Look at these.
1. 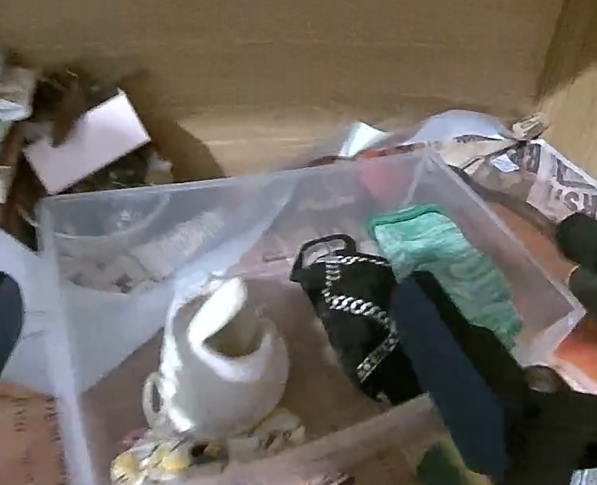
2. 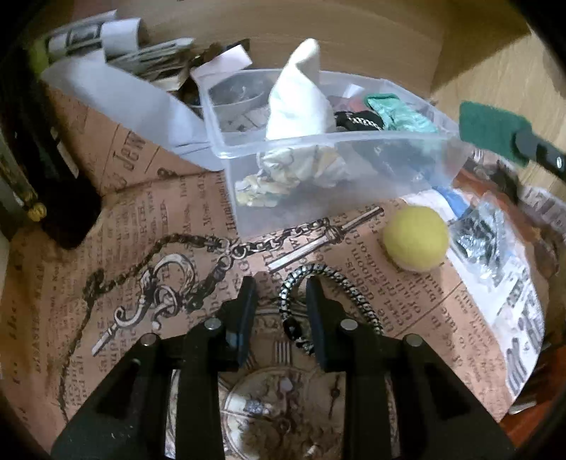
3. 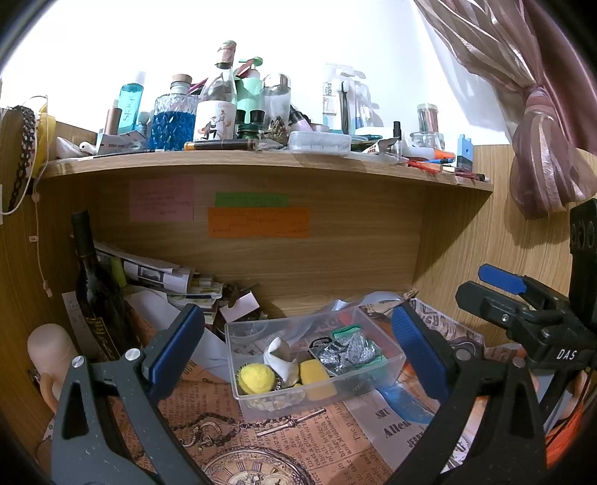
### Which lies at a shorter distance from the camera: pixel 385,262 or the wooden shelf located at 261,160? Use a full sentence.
Between pixel 385,262 and the wooden shelf located at 261,160, the one that comes first in depth is the wooden shelf located at 261,160.

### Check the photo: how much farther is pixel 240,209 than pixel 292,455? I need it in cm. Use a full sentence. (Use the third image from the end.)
The extra depth of pixel 240,209 over pixel 292,455 is 14.7 cm.

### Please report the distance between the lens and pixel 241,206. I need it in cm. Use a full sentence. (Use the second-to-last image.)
Measured from the camera, pixel 241,206 is 11.5 cm away.

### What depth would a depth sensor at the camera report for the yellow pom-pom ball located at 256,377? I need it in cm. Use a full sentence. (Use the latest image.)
As far as I can tell, the yellow pom-pom ball located at 256,377 is 25.4 cm from the camera.

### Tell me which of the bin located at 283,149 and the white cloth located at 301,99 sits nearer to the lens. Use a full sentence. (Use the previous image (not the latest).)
Of the two, the bin located at 283,149 and the white cloth located at 301,99, the one nearest the camera is the bin.

